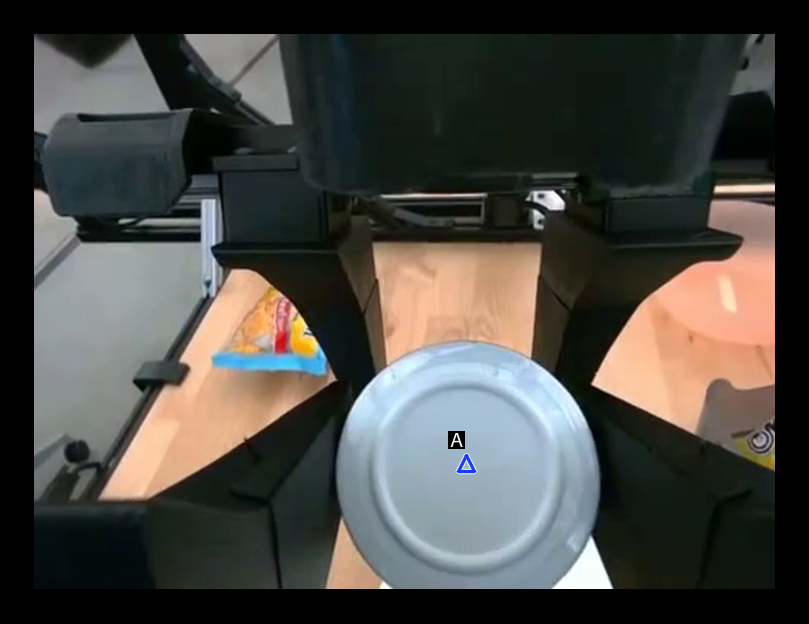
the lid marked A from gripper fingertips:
26 mm
